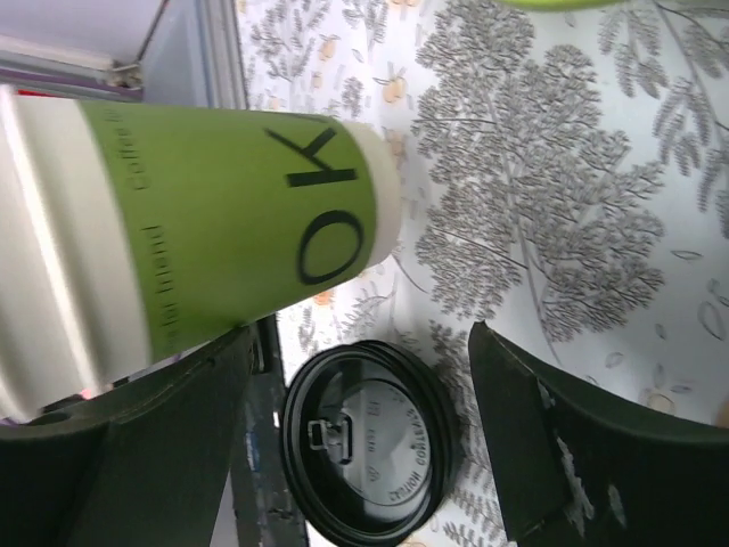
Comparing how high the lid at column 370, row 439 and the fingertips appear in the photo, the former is lower.
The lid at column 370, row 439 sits 9 centimetres from the gripper's fingertips.
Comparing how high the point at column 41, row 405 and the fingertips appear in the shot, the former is lower.
